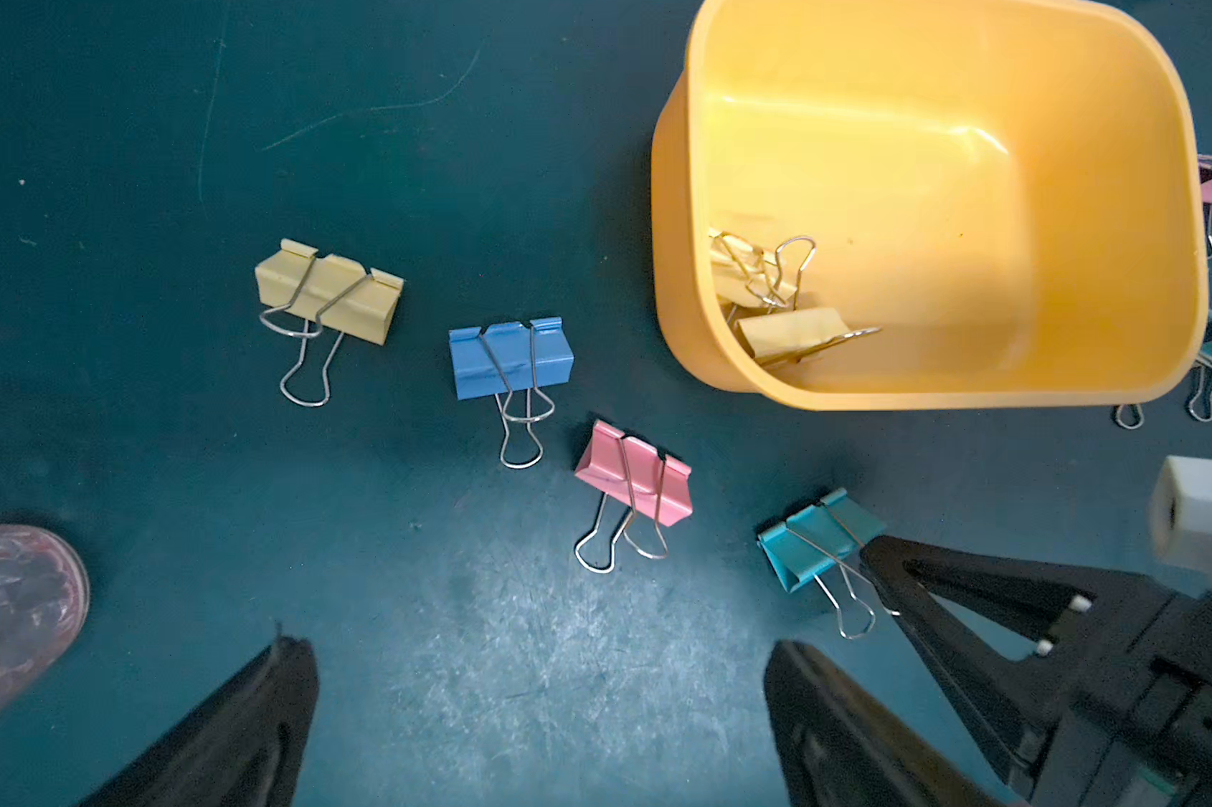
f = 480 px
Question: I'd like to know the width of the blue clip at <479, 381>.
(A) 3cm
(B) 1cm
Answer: (A) 3cm

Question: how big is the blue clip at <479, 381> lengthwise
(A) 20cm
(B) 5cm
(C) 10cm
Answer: (B) 5cm

